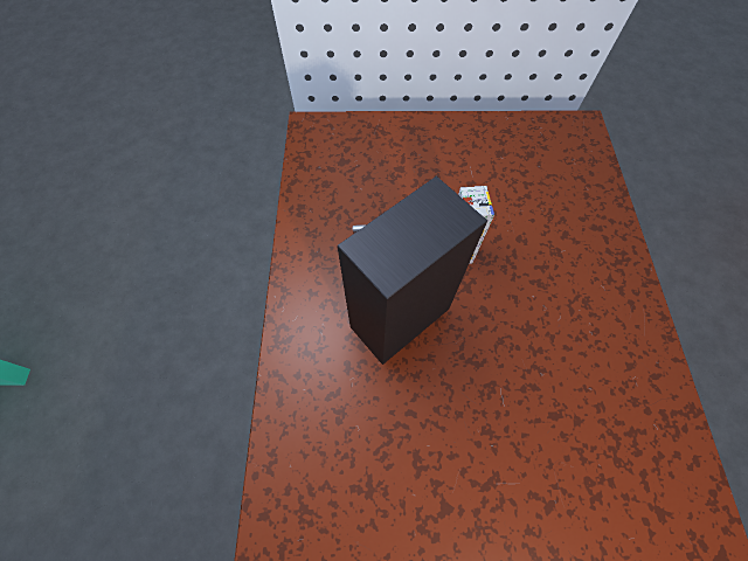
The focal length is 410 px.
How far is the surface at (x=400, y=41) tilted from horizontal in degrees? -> 90°.
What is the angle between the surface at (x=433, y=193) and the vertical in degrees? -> 90°.
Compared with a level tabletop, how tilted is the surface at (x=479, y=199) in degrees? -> 0°.
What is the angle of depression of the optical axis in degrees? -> 64°.
